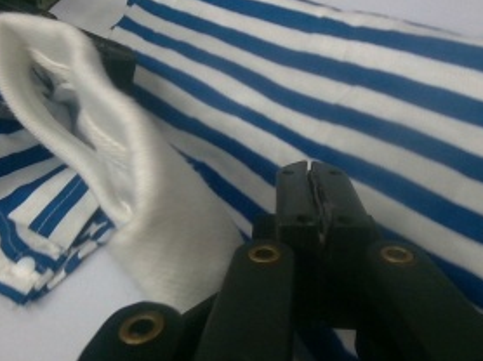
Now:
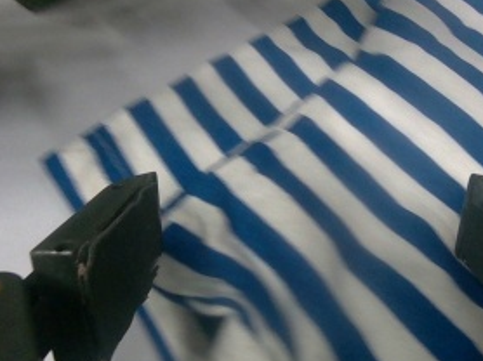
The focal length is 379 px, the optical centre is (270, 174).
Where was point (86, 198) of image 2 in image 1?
out of view
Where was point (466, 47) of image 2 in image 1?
[148, 42]
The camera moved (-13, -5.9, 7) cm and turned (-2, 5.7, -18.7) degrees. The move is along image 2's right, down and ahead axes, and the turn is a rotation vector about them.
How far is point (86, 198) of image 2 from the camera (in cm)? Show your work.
Match in image 1: out of view, so can't triangulate
Estimated depth ≈ 11.9 cm
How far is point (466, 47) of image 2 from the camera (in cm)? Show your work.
Match in image 1: (148, 42)
Lens distortion: small
Corrected for the turn = (148, 42) rotated by (2, -5.7, 18.7) degrees = (158, -17)
Disparity in x = 158 - 466 = -308 px
Pixels from centre = 158 - 270 = -112 px
Depth = (focal length · move right - pixels from centre · move ahead) / disparity = (379 · (-13) - (-112) · 7) / (-308) = (-4927 - (-784)) / (-308) = -4143 / (-308) = 13.5 cm
